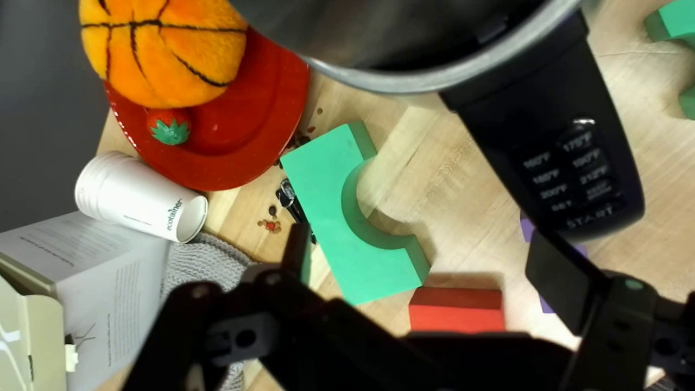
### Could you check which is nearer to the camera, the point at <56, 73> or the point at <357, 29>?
The point at <357, 29>.

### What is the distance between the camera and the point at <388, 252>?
34.4 centimetres.

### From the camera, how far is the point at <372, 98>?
35.7 centimetres.

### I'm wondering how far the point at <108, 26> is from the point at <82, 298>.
25.0 centimetres.

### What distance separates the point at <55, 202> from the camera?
220.7 centimetres.

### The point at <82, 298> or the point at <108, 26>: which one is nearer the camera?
The point at <108, 26>.

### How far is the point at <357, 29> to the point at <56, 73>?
241.4 centimetres.

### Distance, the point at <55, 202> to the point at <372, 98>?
247.7 centimetres.

